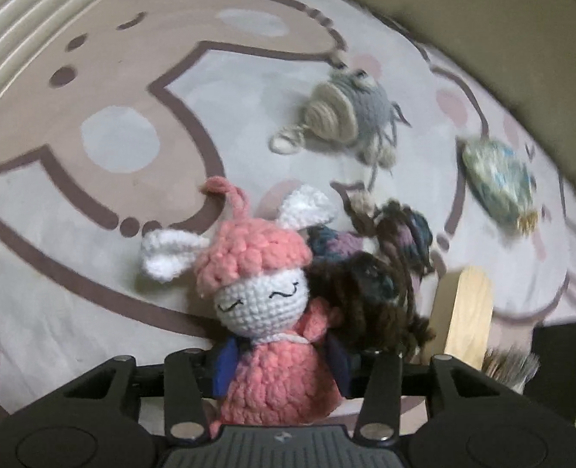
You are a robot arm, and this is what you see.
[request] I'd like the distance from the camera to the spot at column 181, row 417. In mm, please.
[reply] around 62 millimetres
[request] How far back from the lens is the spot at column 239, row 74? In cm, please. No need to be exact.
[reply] around 23 centimetres
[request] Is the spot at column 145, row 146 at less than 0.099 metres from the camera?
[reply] nope
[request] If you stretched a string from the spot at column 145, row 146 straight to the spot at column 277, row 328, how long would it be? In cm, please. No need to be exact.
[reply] around 14 centimetres
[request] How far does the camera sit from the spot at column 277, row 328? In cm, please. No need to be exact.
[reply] around 13 centimetres
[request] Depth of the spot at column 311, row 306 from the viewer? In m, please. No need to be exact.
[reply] around 0.14 metres
